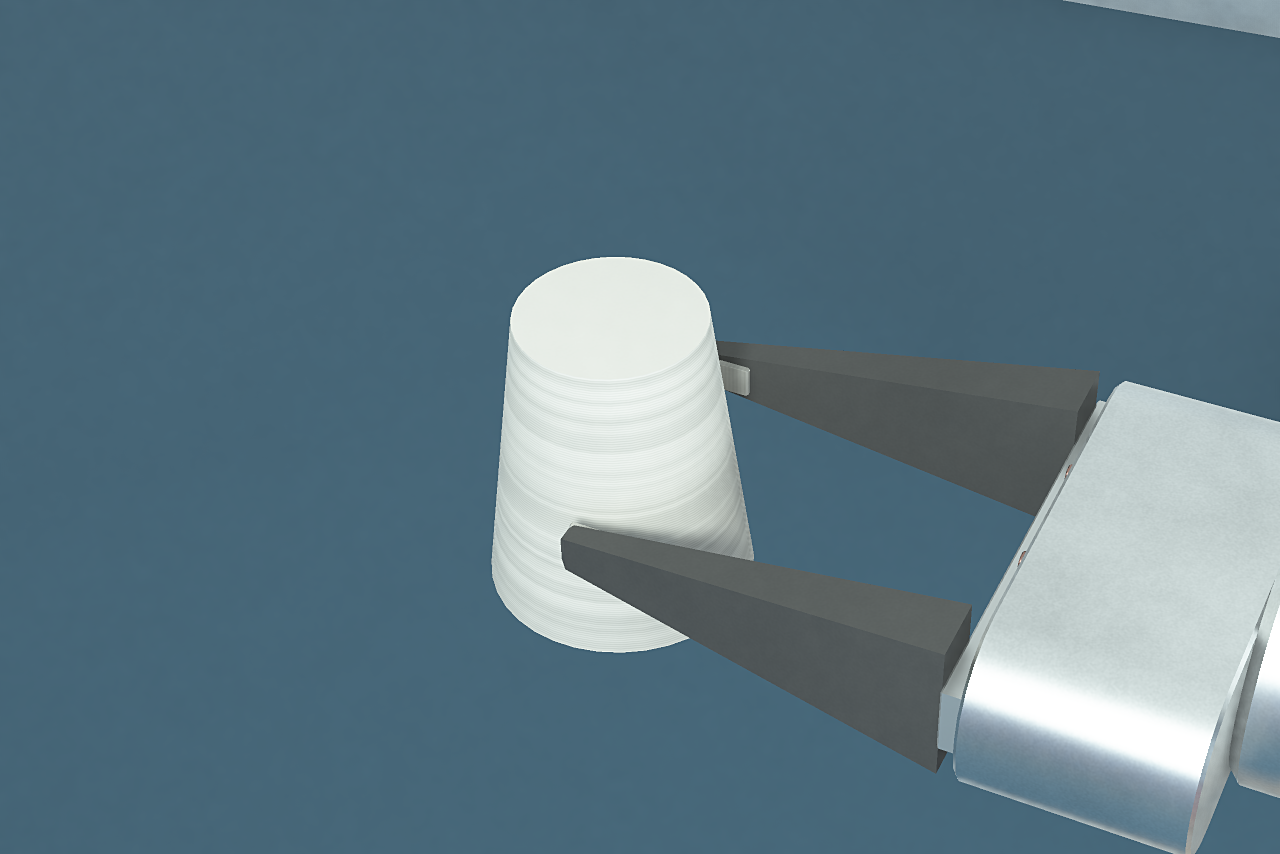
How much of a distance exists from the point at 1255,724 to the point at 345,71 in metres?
2.579

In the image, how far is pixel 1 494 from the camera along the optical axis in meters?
2.375

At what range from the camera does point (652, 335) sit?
1.927 feet

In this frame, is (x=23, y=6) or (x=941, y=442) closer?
(x=941, y=442)

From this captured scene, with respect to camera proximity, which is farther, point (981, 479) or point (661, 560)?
point (981, 479)

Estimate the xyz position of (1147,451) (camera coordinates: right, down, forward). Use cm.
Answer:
(12.3, 0.6, 57.6)

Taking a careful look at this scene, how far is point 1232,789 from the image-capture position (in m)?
2.127

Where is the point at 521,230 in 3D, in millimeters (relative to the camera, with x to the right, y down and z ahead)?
(-138, -228, 2751)

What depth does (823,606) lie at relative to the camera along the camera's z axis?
55.0cm

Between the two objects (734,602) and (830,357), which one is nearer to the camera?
(734,602)

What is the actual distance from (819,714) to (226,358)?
31.14 inches

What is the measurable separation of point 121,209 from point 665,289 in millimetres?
2252

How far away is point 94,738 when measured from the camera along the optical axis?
6.989 ft

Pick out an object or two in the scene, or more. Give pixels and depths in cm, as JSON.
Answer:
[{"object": "cup", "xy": [610, 442], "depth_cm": 58.5}]

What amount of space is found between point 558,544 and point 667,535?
2.8cm

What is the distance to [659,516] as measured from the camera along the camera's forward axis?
0.599m

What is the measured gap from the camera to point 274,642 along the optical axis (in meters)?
2.229

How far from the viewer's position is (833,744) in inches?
84.76
